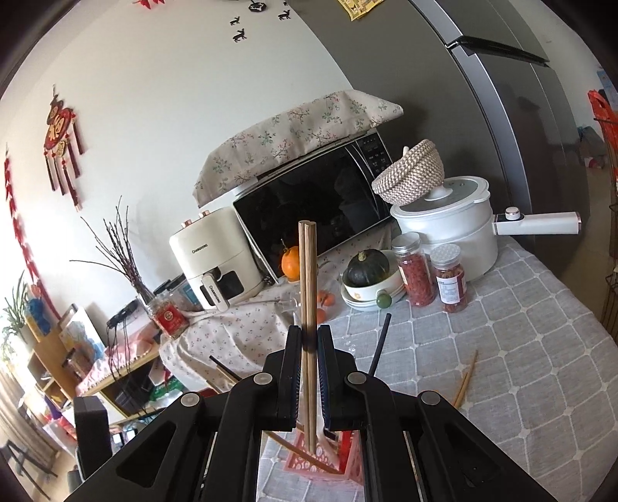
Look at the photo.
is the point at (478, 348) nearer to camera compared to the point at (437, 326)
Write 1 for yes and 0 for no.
1
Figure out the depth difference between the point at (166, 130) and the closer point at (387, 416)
65.4cm.
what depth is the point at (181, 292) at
73.5cm.
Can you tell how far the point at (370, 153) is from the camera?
57.2cm.
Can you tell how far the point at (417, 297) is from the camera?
44.2cm.
